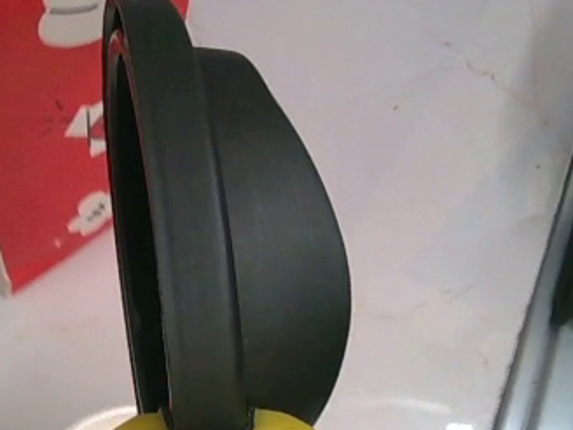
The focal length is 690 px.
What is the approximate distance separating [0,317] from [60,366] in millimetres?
44

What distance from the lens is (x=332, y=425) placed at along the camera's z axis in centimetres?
38.0

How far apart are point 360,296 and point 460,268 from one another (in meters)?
0.070

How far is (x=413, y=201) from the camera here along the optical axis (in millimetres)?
462

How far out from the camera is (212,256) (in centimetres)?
7.8

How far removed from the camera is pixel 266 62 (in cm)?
49.4

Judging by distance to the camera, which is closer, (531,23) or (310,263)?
(310,263)

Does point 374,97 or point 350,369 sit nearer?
point 350,369

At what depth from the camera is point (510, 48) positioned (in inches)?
21.70

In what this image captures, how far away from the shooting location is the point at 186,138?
82 millimetres

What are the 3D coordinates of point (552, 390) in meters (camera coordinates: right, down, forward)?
(0.153, 0.102, 0.420)

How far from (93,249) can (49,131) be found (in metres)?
0.137

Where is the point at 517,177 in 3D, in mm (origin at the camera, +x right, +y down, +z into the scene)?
(157, -26, 491)

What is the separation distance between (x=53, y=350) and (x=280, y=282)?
0.303 m

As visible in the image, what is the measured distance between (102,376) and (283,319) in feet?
0.959

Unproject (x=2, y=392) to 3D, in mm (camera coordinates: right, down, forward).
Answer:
(-149, 94, 348)

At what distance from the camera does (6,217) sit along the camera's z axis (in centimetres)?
30.1

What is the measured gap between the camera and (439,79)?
51.9 centimetres

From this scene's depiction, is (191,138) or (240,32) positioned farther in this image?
(240,32)

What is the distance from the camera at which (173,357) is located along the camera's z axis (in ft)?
0.256

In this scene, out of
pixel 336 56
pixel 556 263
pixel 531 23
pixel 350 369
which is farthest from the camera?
pixel 531 23

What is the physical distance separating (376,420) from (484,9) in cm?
34.6

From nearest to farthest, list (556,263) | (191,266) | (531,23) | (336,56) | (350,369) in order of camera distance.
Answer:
(191,266) → (350,369) → (556,263) → (336,56) → (531,23)
